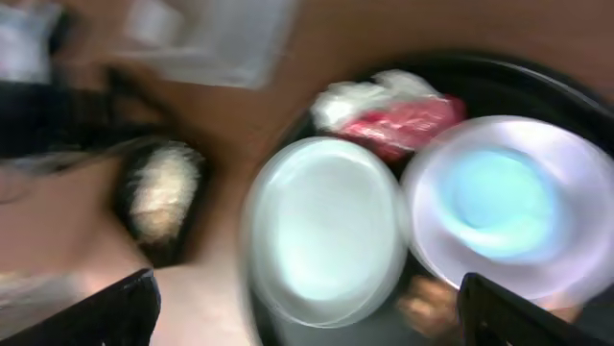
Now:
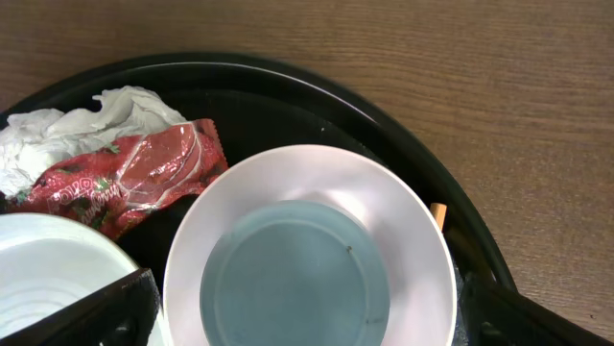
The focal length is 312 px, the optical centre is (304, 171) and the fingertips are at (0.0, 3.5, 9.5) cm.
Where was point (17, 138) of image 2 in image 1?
[340, 98]
